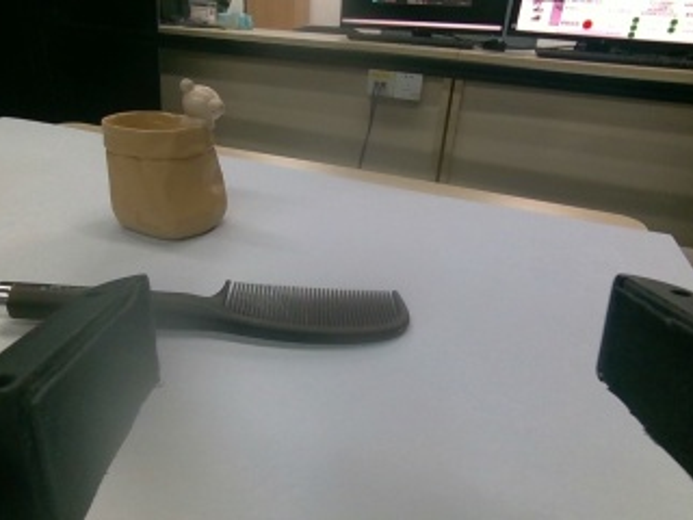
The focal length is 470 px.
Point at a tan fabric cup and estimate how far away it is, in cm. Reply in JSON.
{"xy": [167, 196], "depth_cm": 32.3}
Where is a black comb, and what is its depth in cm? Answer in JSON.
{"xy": [306, 315], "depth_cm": 26.2}
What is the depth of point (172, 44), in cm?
168.2
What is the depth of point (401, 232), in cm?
37.1
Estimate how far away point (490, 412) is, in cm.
20.9
